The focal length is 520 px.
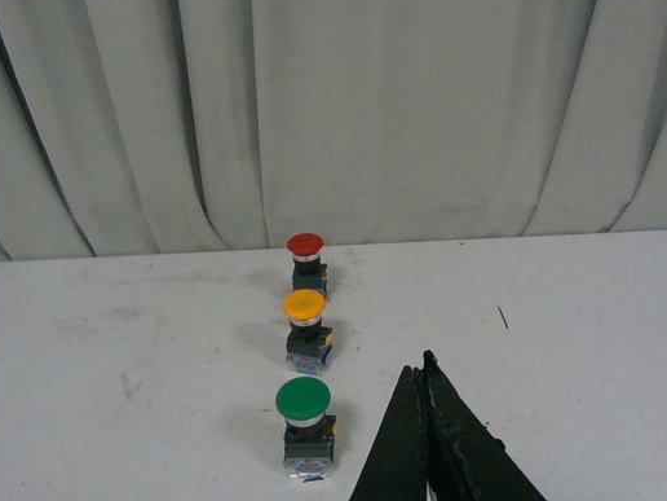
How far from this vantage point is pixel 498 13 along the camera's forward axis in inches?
19.29

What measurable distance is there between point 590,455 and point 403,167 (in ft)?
1.155

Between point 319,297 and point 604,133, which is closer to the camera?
point 319,297

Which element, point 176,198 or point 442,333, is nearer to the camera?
point 442,333

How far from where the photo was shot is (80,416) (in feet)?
1.491

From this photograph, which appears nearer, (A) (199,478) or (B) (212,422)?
(A) (199,478)

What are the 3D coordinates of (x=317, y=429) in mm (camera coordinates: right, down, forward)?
(-11, 125, 360)

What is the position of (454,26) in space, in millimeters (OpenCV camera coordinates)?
(118, -219, 500)

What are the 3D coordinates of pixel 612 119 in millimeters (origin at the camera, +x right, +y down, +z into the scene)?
(306, -144, 551)

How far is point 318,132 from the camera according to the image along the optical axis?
569 millimetres

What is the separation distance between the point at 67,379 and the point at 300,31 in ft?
1.317

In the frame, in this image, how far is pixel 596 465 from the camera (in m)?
0.379

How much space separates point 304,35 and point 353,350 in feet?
1.023

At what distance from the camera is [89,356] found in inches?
20.48

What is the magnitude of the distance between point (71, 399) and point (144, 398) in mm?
66

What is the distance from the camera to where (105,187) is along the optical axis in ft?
1.998

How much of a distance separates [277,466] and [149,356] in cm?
19.3

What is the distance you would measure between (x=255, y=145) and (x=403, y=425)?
532mm

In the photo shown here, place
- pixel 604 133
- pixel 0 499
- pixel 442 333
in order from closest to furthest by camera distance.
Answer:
pixel 0 499 → pixel 442 333 → pixel 604 133

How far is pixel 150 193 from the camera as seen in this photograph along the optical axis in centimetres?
61.0

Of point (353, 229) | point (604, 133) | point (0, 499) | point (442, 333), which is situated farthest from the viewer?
point (353, 229)

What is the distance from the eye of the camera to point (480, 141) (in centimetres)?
57.4

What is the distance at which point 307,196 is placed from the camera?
2.040 feet
